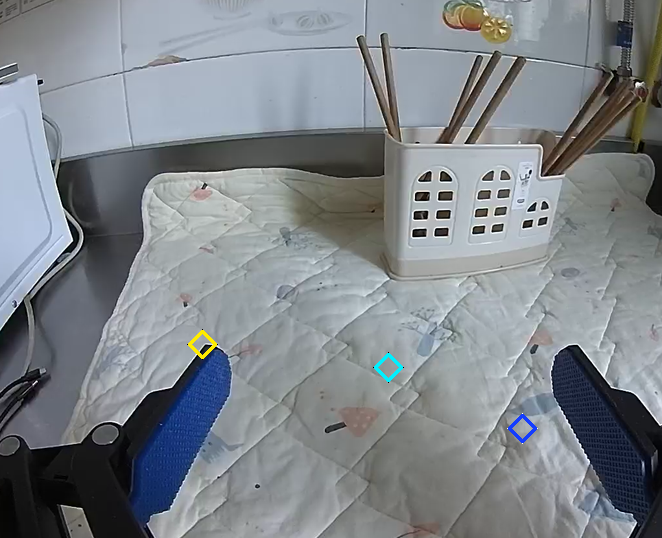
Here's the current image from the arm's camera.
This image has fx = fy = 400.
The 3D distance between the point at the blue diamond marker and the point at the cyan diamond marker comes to 11.4 cm.
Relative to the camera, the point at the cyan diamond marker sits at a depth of 30.5 cm.
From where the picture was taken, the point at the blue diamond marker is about 24.2 cm away.
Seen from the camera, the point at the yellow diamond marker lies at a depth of 33.6 cm.
